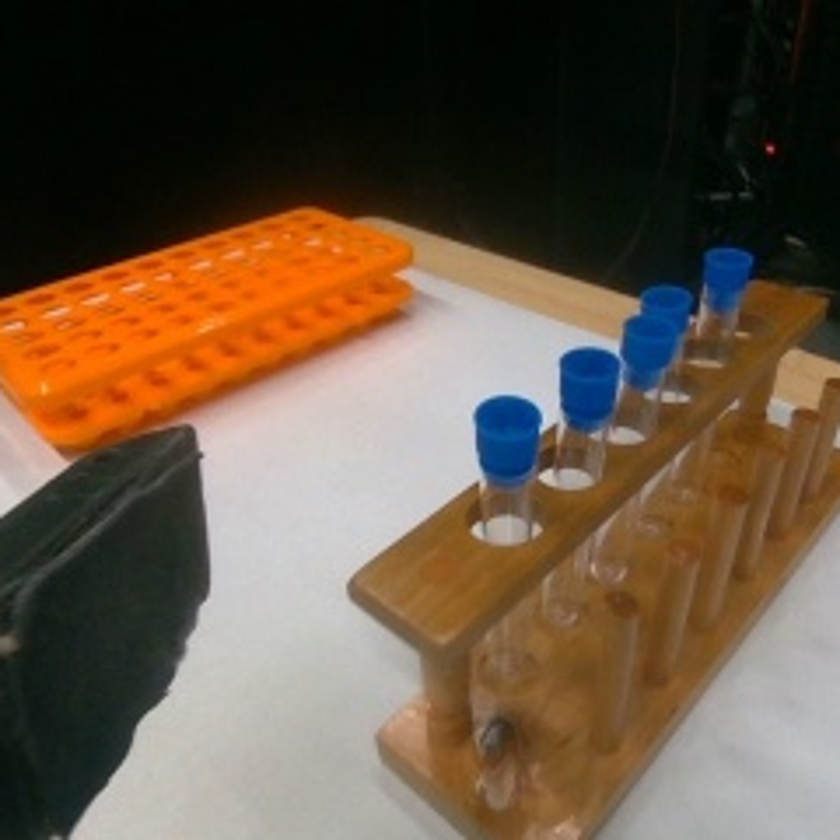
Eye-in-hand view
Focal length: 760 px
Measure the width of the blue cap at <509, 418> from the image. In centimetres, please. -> 1.4 centimetres
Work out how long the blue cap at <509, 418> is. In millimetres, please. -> 20 millimetres
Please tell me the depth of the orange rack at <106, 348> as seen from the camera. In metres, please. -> 0.392 metres
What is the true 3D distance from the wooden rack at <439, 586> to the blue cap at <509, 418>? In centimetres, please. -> 4.6 centimetres
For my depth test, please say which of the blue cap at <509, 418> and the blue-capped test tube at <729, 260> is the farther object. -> The blue-capped test tube
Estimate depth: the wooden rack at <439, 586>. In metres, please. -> 0.193 metres
